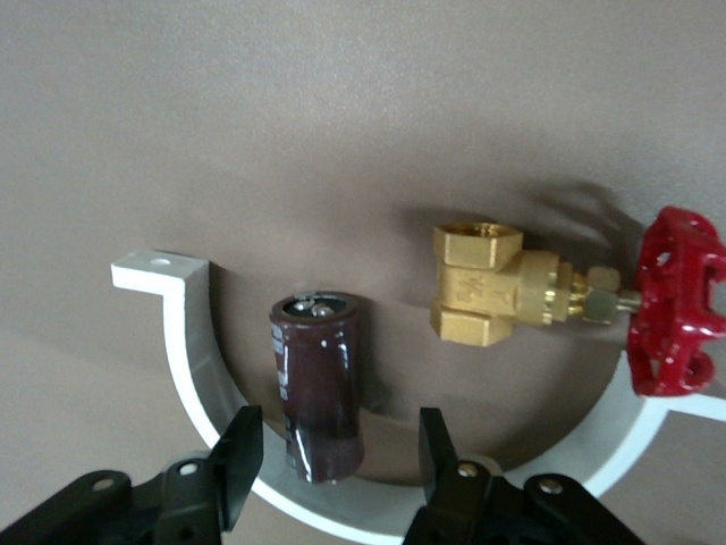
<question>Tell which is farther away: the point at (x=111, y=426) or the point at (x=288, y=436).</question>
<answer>point at (x=111, y=426)</answer>
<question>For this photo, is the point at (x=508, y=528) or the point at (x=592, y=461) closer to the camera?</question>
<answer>point at (x=508, y=528)</answer>
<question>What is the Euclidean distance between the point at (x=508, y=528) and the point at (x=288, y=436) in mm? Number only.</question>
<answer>79</answer>
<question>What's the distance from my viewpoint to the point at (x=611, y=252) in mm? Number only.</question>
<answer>141</answer>
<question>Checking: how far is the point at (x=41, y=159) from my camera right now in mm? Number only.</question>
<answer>161</answer>
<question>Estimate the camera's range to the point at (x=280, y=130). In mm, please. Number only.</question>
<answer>145</answer>
